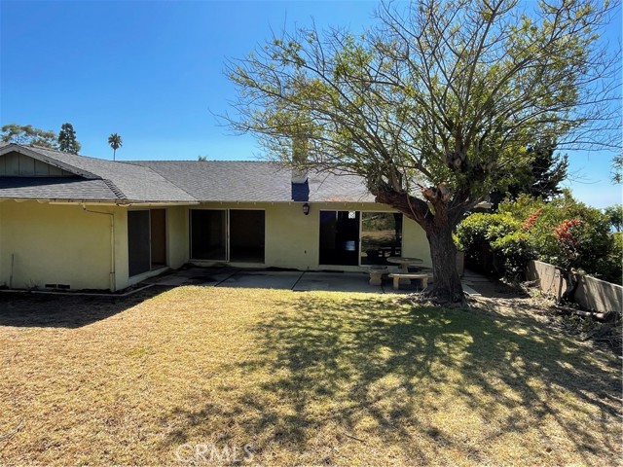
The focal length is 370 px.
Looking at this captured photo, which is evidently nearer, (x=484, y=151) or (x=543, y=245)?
(x=484, y=151)

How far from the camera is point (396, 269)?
1275 centimetres

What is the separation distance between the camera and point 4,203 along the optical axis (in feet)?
33.1

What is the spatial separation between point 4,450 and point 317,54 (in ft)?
26.6

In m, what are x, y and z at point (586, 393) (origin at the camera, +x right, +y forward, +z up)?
(3.41, 4.57, -1.99)

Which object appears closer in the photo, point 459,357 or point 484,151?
point 459,357

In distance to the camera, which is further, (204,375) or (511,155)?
(511,155)

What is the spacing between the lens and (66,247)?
991 cm

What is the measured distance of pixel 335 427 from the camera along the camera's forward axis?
3678mm

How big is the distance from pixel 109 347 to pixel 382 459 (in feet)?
14.9

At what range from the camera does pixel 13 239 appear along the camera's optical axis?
10.1m

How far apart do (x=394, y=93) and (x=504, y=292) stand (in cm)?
681

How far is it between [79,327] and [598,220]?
11.2m

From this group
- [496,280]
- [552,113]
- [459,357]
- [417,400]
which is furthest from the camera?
[496,280]

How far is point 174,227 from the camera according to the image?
13.5m

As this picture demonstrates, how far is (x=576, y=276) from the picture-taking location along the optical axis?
8555mm

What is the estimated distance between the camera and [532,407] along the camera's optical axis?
4176 mm

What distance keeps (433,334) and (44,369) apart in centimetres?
611

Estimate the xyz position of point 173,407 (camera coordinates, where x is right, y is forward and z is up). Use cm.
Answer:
(-149, 399, -188)

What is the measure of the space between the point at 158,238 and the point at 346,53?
371 inches

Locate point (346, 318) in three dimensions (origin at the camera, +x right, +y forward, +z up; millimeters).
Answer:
(730, 7777, -1799)

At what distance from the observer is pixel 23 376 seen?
184 inches

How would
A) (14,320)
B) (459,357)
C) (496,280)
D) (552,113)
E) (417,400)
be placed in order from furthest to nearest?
(496,280) > (552,113) > (14,320) > (459,357) > (417,400)
